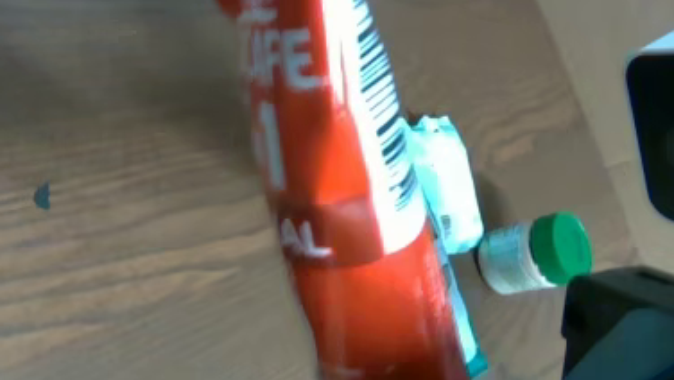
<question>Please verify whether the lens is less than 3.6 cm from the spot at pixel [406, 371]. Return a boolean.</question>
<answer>False</answer>
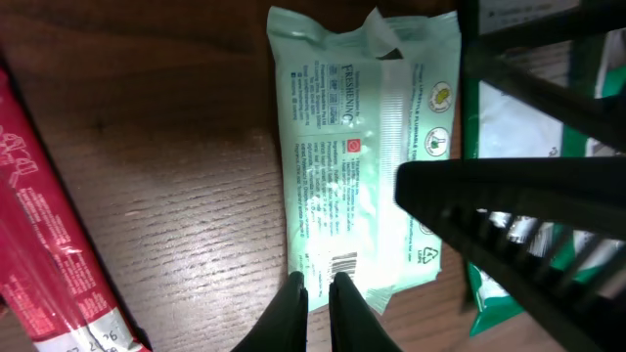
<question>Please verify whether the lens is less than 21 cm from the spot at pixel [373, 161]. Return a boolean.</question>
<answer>True</answer>
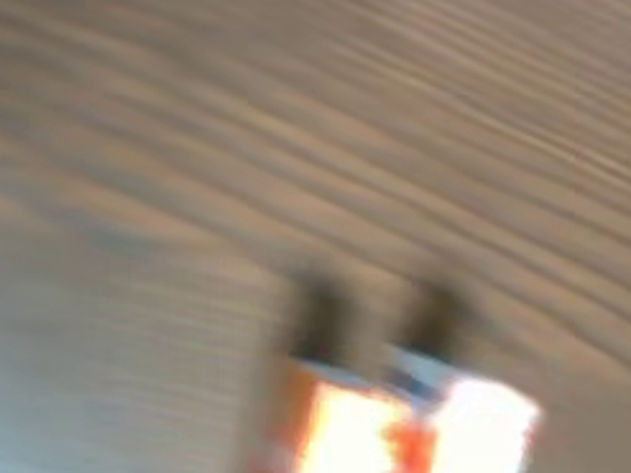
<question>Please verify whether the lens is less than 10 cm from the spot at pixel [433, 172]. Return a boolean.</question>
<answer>False</answer>
